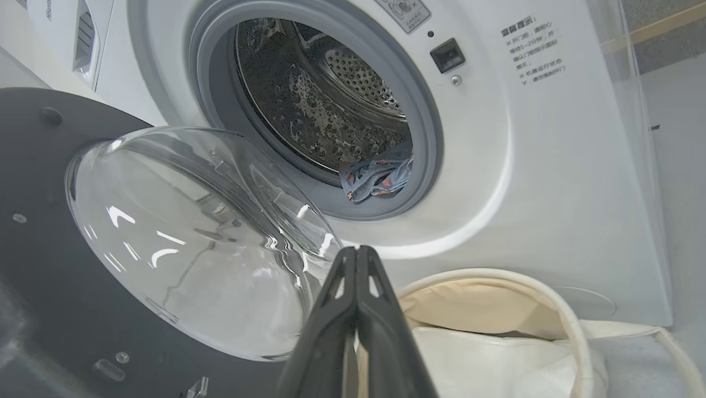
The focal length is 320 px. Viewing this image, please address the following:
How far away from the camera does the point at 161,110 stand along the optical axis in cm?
52.3

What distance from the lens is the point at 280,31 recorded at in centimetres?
79.5

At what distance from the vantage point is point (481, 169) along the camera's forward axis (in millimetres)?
376

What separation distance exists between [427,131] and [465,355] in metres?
0.401

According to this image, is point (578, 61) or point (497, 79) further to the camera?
point (497, 79)

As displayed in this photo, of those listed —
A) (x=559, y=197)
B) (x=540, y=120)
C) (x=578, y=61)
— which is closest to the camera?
(x=578, y=61)

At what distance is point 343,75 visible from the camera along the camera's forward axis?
880mm

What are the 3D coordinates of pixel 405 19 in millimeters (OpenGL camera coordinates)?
(45, 154, -294)

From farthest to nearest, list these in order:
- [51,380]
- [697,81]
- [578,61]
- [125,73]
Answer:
[697,81], [125,73], [578,61], [51,380]

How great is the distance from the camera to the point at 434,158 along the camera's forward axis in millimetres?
390

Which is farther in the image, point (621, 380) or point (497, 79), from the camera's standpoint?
point (621, 380)

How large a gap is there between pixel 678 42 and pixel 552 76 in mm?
850

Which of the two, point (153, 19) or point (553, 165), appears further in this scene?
point (153, 19)

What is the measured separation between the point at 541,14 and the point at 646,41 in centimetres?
85.2

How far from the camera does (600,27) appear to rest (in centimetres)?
22.9

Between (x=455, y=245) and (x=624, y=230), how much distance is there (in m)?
0.199

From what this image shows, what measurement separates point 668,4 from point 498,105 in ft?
2.812

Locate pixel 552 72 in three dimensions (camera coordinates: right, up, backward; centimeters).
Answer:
(15.5, 9.8, -25.5)

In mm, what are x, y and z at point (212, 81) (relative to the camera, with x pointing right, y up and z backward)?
(-194, 161, -464)

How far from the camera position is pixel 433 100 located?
342mm

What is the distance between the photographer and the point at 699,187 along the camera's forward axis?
56.1cm

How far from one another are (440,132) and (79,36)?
1.664 feet

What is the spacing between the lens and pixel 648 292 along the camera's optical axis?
0.387 metres
